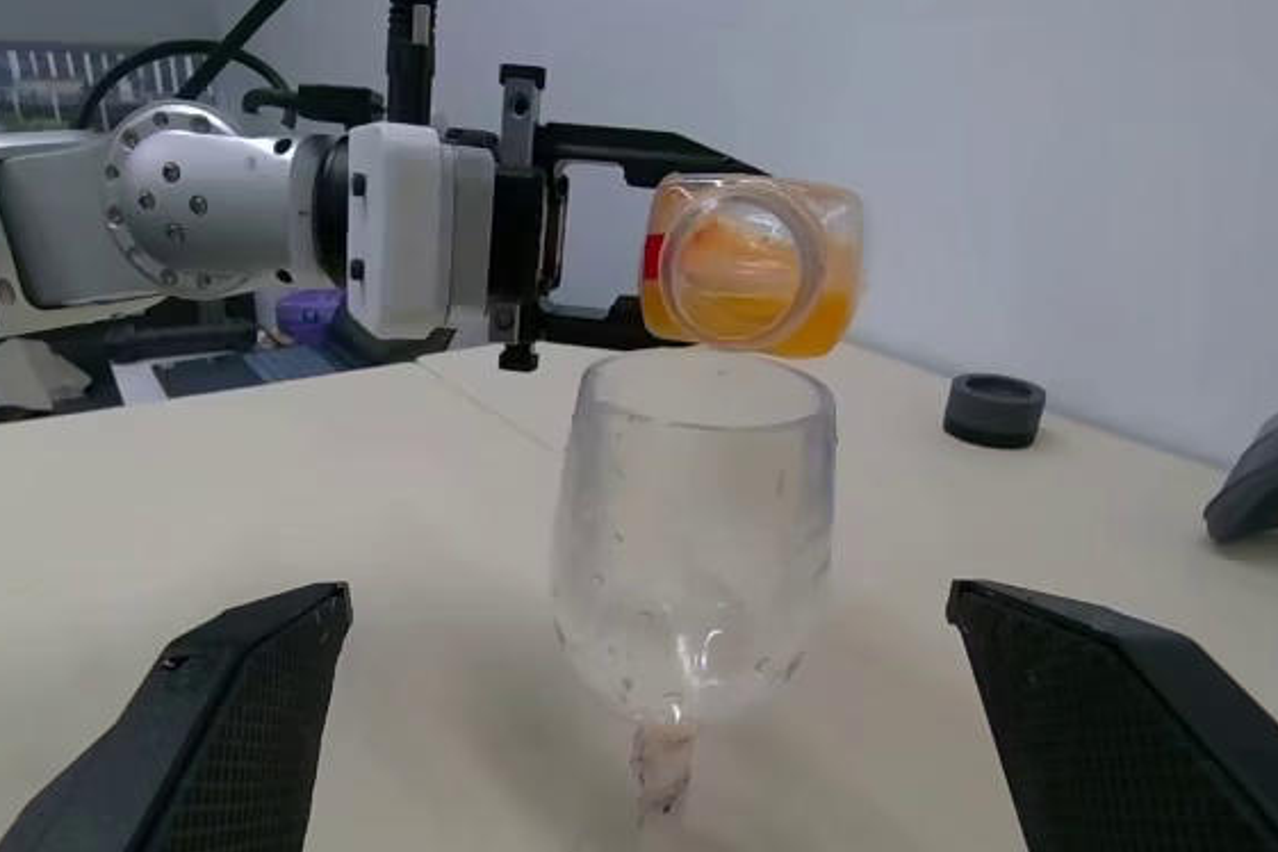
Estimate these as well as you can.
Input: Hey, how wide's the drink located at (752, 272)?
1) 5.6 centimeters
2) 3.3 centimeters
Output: 1) 5.6 centimeters
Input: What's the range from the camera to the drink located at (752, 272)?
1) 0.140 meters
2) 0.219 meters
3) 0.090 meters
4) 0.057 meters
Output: 2) 0.219 meters
